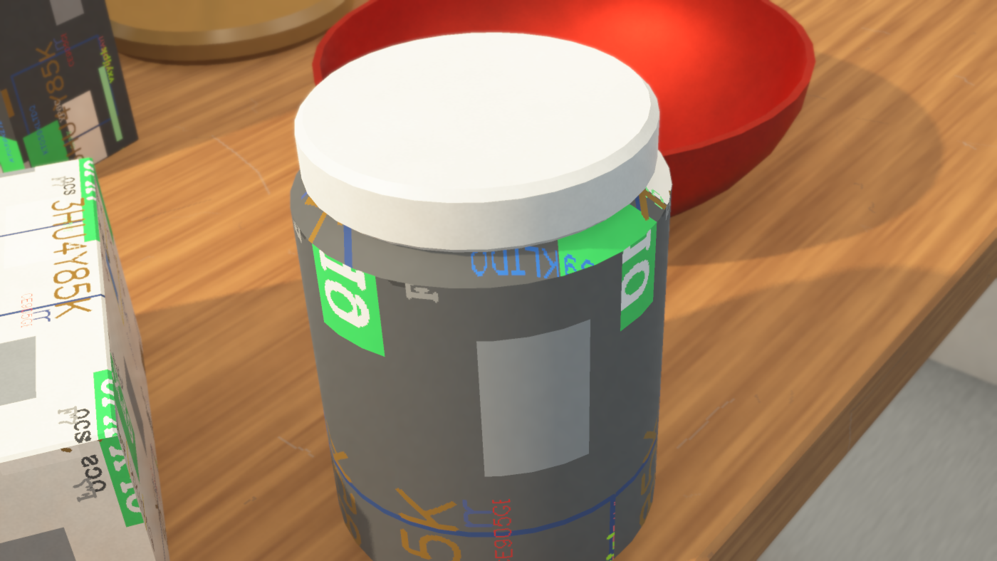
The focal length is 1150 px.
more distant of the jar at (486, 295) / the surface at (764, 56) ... the surface at (764, 56)
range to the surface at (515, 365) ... 24cm
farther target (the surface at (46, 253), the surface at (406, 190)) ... the surface at (46, 253)
